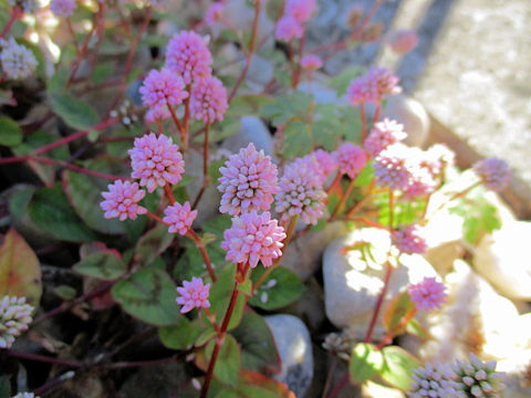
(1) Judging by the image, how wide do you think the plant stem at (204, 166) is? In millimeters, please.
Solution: Close to 1 mm.
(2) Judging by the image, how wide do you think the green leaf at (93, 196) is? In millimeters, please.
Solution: Close to 15 mm.
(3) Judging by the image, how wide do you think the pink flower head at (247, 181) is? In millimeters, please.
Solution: Close to 10 mm.
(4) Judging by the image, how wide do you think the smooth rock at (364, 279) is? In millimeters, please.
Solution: Close to 27 mm.
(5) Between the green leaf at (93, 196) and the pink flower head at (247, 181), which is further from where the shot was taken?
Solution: The green leaf, by depth.
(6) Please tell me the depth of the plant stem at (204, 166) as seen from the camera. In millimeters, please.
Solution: Roughly 144 mm from the viewpoint.
